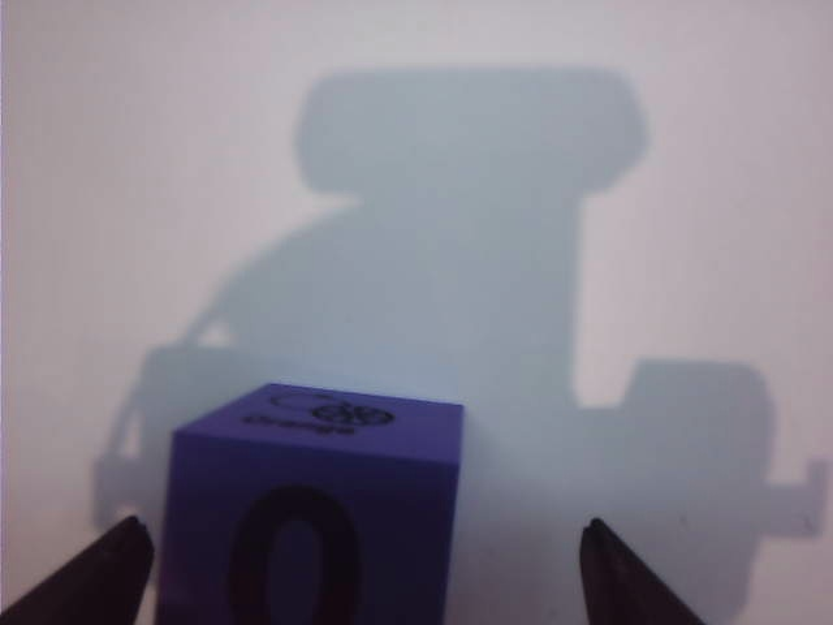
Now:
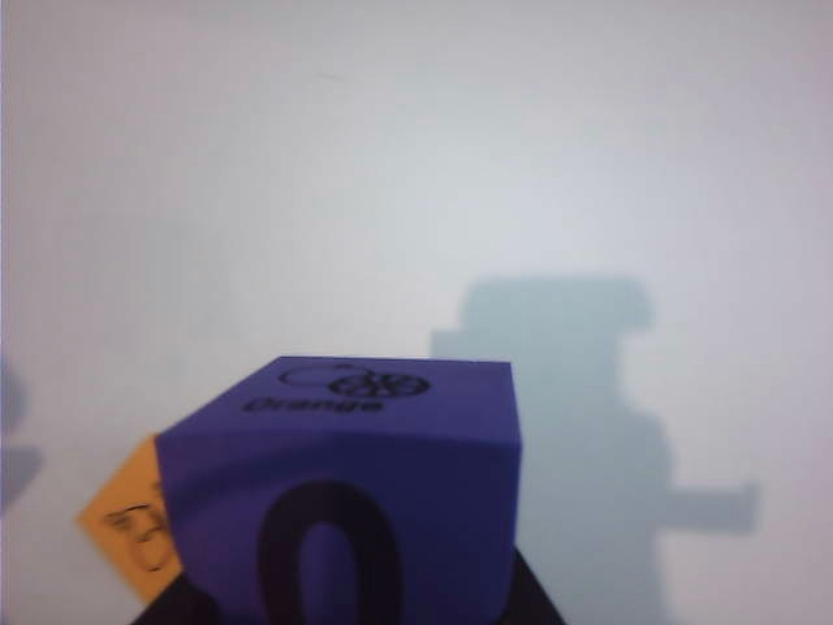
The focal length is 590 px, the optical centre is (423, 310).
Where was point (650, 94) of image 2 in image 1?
out of view
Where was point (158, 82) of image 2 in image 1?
out of view
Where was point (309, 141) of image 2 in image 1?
out of view
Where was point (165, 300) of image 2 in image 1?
out of view
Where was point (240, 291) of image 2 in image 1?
out of view
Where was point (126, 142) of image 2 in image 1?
out of view
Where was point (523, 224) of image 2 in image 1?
out of view
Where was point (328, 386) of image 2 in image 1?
on the gripper
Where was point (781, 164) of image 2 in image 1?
out of view
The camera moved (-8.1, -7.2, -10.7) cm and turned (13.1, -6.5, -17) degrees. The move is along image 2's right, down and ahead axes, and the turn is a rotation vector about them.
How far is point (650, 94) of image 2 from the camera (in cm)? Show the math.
Match in image 1: out of view, so can't triangulate
Depth ≈ 29.1 cm
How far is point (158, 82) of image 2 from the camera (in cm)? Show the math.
Match in image 1: out of view, so can't triangulate
Depth ≈ 34.2 cm
